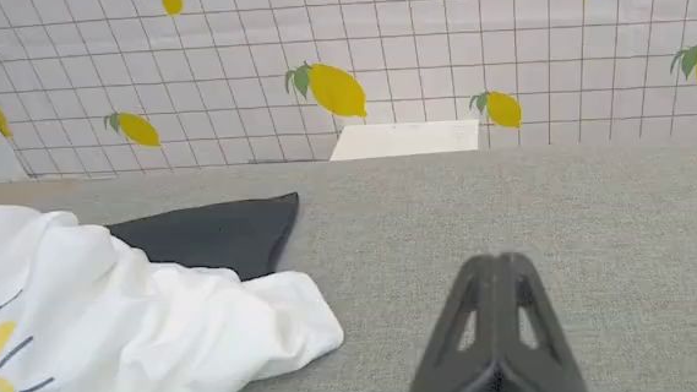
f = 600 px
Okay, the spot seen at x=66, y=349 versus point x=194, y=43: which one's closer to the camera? The spot seen at x=66, y=349.
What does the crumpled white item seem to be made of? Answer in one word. Fabric
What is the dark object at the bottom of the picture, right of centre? It is the gripper of the robot or hand-held device.
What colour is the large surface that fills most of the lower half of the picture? Grey
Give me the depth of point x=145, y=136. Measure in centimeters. Approximately 113.6 centimetres.
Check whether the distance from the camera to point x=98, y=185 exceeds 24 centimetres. Yes.
